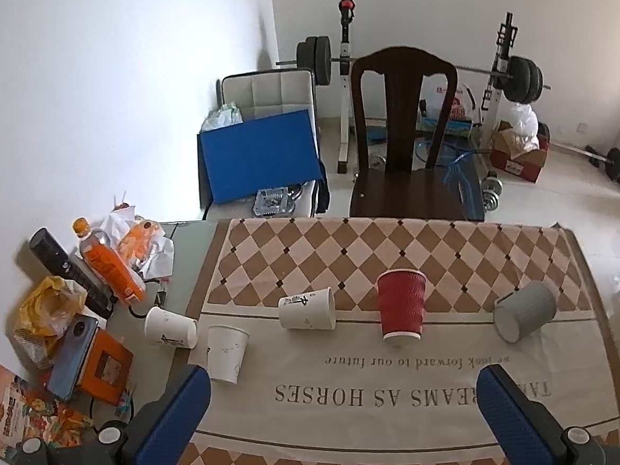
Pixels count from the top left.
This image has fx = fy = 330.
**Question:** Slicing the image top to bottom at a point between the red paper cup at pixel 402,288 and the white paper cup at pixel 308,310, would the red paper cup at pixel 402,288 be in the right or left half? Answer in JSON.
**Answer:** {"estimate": "right"}

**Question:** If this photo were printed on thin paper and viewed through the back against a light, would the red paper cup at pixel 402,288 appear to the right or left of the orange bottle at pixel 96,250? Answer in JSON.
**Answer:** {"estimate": "left"}

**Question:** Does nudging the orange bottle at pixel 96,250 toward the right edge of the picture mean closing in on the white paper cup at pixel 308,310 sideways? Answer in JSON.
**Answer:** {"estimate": "yes"}

